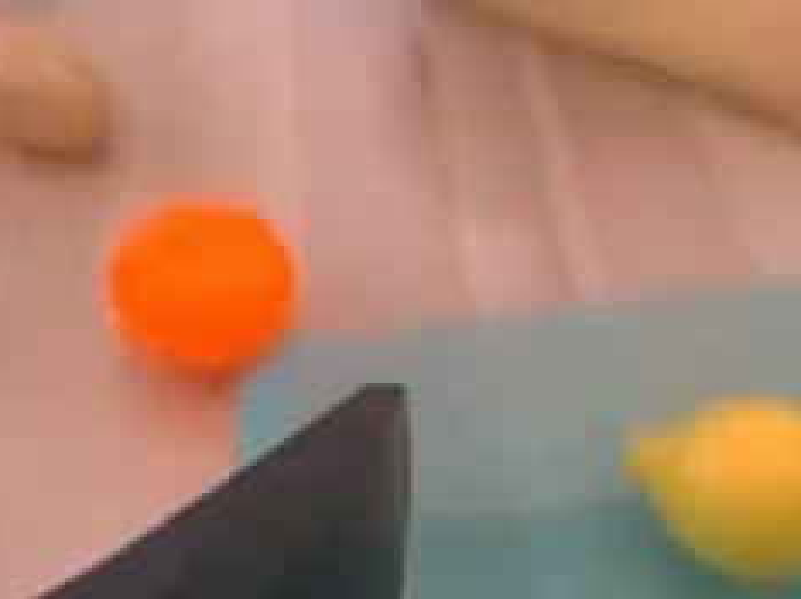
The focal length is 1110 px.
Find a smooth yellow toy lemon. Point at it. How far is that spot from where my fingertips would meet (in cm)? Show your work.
Where the fingertips would meet: at (634, 466), depth ≈ 10.9 cm
Smooth yellow toy lemon: at (747, 474), depth ≈ 25.8 cm
Forward = object depth − fingertip depth = 25.8 − 10.9 = 14.9 cm
Right of the fingertips ≈ 4.1 cm
Down from the fingertips ≈ 2.7 cm
Total distance = √(forward² + right² + down²) = √(14.9² + 4.1² + 2.7²) = 15.7 cm
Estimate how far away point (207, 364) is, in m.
0.309
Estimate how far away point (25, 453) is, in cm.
30.7
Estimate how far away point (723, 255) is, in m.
0.362
